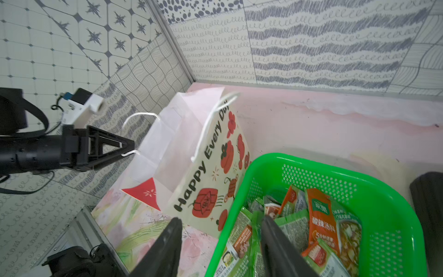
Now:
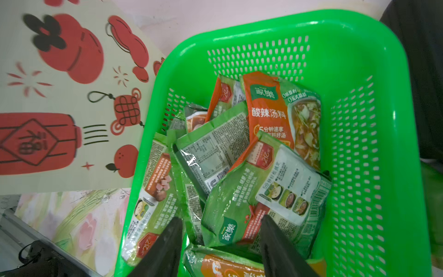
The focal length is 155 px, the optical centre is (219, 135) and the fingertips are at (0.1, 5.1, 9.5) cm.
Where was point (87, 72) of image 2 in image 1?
[227, 167]
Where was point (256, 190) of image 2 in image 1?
out of view
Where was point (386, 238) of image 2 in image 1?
out of view
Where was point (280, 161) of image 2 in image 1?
[330, 265]
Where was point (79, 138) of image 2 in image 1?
[215, 202]
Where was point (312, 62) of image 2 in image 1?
[356, 198]
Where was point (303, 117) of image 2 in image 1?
[347, 235]
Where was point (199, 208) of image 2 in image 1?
[262, 275]
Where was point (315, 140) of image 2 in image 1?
[356, 258]
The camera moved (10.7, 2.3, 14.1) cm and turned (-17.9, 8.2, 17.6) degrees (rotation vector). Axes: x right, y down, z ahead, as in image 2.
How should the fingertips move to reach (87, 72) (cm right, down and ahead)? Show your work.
Match in image 1: (227, 167)
Lens distortion: small
With the camera's turn undone = (227, 167) rotated by (17.9, -8.2, -17.6) degrees = (207, 118)
Shift in x = 207 - 87 = 120 px
Pixels from centre = 207 - 219 = -12 px
Depth = (focal length * move right - pixels from centre * move ahead) / shift = (155 * 10.7 - (-12) * 14.1) / 120 = (1658.5 - (-169.2)) / 120 = 1827.7 / 120 = 15.2 cm
Right of the camera ≈ -13.0 cm
Down from the camera ≈ -5.7 cm
Offset = (right, down, depth) - fingertips = (-13.0, -5.7, 15.2) - (0.1, 5.1, 9.5) = (-13.1, -10.8, 5.7) cm
Would the fingertips close on that exact spot? no
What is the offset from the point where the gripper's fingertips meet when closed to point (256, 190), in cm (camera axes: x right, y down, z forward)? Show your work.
Match in image 1: out of view, so can't triangulate
Depth by eye ≈ 15.9 cm
Right of the camera ≈ 3.8 cm
Down from the camera ≈ 5.2 cm
Offset = (right, down, depth) - fingertips = (3.8, 5.2, 15.9) - (0.1, 5.1, 9.5) = (3.7, 0.1, 6.4) cm
Would the fingertips close on that exact spot? no
